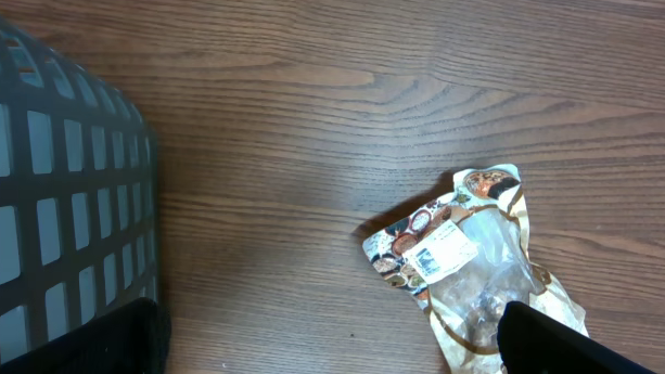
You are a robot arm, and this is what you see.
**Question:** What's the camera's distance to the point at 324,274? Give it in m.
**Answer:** Approx. 0.321 metres.

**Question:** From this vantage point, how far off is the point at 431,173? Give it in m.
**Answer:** Approx. 0.318 metres.

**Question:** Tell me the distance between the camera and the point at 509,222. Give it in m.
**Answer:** Approx. 0.296 metres.

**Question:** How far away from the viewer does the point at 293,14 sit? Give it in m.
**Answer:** Approx. 0.300 metres.

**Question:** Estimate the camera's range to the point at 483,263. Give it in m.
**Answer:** Approx. 0.293 metres.

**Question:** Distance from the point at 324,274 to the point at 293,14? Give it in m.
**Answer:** Approx. 0.229 metres.

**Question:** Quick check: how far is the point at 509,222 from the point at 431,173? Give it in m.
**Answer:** Approx. 0.077 metres.

